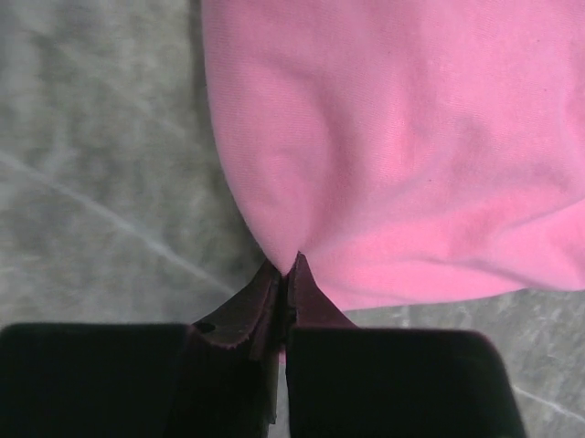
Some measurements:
- How far does the spot at pixel <214, 138> lie from the point of view of this shot?
- roughly 13.1 cm
- Work out which of the spot at pixel <135, 408> and the spot at pixel <125, 307> is closer to the camera.
- the spot at pixel <135, 408>
- Can you tell if the spot at pixel <93, 252> is more than 30 cm away from the camera?
- no
